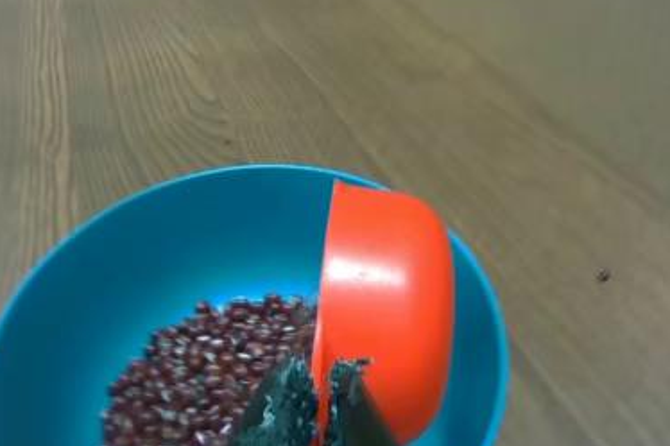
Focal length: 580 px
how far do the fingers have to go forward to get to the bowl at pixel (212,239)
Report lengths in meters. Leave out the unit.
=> 0.160
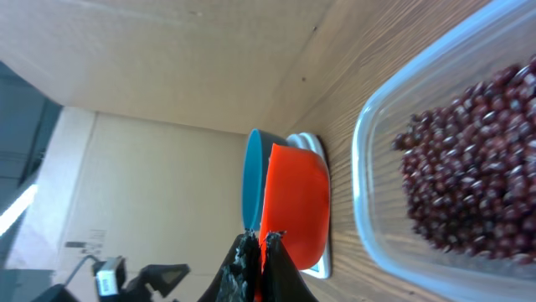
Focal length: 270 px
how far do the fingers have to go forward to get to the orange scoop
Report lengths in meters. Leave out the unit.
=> 0.026
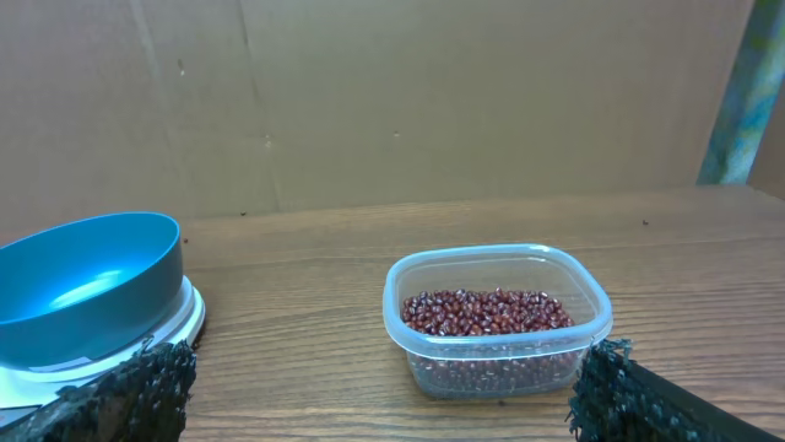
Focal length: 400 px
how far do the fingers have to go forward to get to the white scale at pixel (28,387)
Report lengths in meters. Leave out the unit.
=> 0.151
